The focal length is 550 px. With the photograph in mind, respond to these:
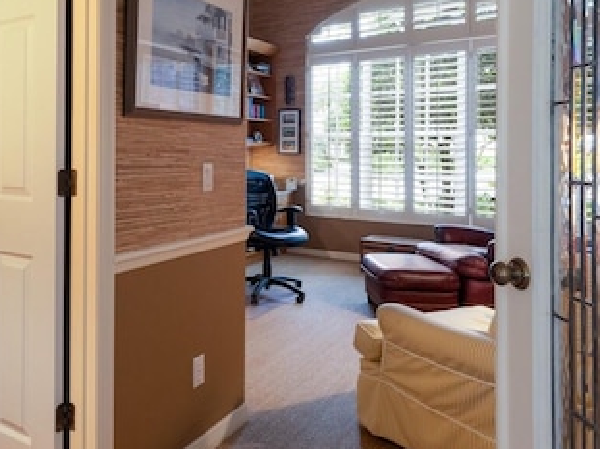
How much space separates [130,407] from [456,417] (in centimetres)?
117

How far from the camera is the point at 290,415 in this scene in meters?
2.74

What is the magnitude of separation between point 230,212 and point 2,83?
1096 millimetres

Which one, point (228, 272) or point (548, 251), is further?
point (228, 272)

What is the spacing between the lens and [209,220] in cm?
222

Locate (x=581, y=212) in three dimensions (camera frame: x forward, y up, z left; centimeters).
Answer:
(110, 3, -47)

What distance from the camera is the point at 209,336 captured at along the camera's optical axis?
229 centimetres

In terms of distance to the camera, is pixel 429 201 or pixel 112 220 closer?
pixel 112 220

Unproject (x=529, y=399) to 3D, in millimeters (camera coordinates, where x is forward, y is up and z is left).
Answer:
(1195, -314, -403)

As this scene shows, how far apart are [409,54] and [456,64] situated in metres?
0.47

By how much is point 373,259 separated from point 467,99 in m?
2.29

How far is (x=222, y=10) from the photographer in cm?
219

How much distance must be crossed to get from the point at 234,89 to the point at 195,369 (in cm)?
117

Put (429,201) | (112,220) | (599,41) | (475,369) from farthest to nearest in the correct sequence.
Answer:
(429,201), (475,369), (112,220), (599,41)

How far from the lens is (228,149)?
2346mm

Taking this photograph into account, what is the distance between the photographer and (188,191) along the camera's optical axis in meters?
2.08

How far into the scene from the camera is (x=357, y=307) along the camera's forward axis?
4.71m

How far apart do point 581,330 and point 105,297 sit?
122 centimetres

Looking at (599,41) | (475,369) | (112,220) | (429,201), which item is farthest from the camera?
(429,201)

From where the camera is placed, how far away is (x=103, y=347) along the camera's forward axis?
1.69 m

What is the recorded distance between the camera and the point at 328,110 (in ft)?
21.3

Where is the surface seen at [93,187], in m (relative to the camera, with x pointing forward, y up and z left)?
(1.60, 0.11, 0.64)

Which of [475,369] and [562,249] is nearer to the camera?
[562,249]
